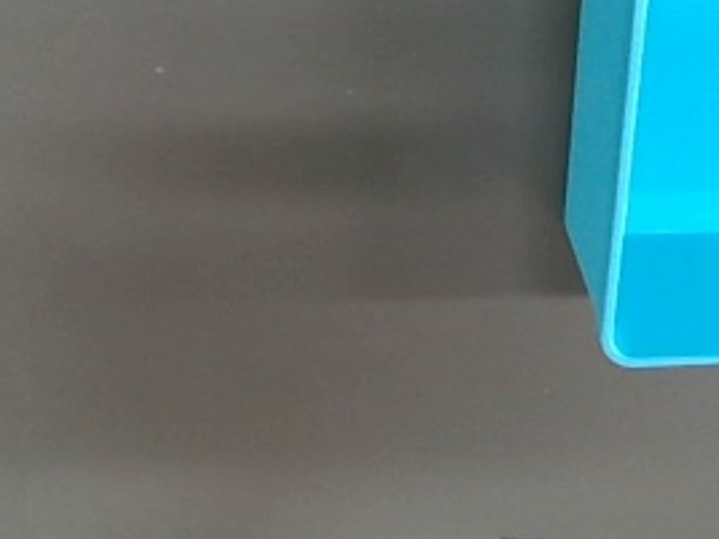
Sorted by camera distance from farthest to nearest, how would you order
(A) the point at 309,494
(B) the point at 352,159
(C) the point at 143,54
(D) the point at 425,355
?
(A) the point at 309,494
(D) the point at 425,355
(B) the point at 352,159
(C) the point at 143,54

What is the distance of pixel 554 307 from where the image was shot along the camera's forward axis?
1.740 ft

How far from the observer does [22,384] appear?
1.742 feet

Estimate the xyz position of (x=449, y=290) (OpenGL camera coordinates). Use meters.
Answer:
(0.043, -0.010, -0.522)

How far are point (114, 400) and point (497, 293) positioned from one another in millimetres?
204

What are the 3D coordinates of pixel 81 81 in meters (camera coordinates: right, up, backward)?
(-0.127, 0.086, -0.461)

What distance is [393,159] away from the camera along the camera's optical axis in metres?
0.489

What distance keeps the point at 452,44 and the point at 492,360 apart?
0.552 feet

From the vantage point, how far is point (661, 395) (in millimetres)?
559

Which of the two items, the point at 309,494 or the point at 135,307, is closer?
the point at 135,307

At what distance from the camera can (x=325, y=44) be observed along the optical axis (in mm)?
462

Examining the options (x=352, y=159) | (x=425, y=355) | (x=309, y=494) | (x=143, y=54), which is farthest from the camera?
(x=309, y=494)

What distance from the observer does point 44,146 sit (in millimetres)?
474

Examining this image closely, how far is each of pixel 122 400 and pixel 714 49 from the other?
335 millimetres

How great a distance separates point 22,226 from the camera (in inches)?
19.33

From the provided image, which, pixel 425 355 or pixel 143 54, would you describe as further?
pixel 425 355

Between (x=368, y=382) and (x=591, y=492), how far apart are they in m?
0.142

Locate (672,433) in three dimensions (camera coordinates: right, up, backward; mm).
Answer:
(163, -85, -570)

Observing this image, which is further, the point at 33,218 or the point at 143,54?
the point at 33,218

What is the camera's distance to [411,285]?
1.704ft

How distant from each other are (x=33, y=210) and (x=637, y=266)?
284 mm

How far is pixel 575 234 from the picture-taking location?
47.5cm

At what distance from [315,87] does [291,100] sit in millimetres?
13
